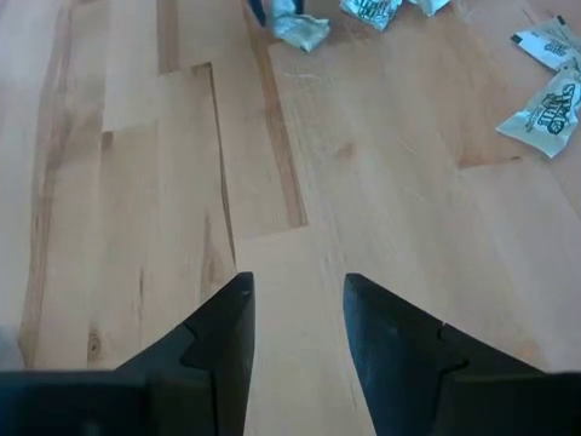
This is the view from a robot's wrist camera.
The spot at x=208, y=294 and the spot at x=528, y=46: which is further from the camera?
A) the spot at x=528, y=46
B) the spot at x=208, y=294
A
Estimate the true distance between the spot at x=155, y=221 and the spot at x=151, y=382.
A) 214 mm
B) 441 mm
C) 104 mm
A
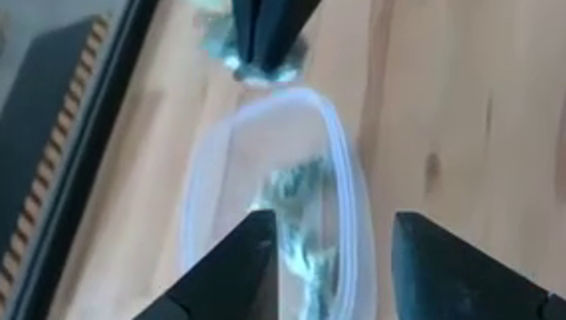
The spot at x=84, y=187 and the spot at x=499, y=181: which is further from the camera?
A) the spot at x=84, y=187
B) the spot at x=499, y=181
A
Estimate the true distance between the spot at x=263, y=203 and the spot at x=499, y=181.
A) 138 mm
B) 68 mm
A
